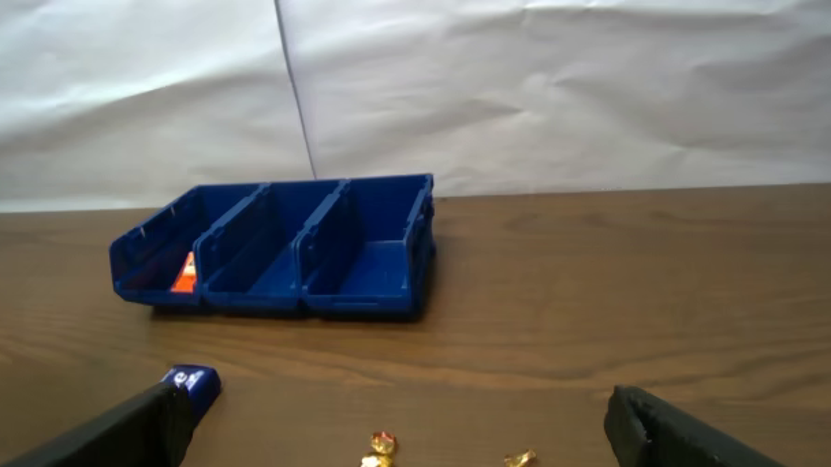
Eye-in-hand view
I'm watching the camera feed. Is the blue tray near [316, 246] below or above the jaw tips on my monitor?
Above.

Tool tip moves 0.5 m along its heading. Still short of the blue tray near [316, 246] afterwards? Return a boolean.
False

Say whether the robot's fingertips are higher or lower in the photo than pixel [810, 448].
Higher.

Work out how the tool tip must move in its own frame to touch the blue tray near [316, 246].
Left 0.084 m; down 0.114 m; forward 0.281 m.

